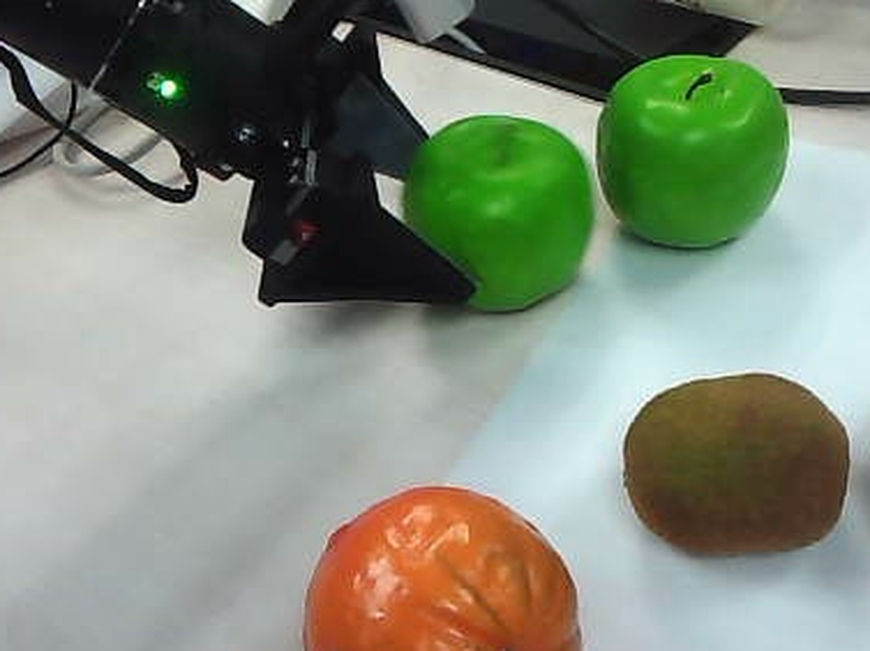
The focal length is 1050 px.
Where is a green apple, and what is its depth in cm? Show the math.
Pixel: (693, 125)
Endpoints: (692, 56), (692, 245)
Apparent size = 245 - 56 = 189 px
Physical size ≈ 7.9 cm
Depth = focal length · physical size / apparent size = 1050 · 7.9 / 189 = 43.9 cm
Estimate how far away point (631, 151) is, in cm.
42.7
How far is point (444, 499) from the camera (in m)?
0.30
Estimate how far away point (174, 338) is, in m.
0.46
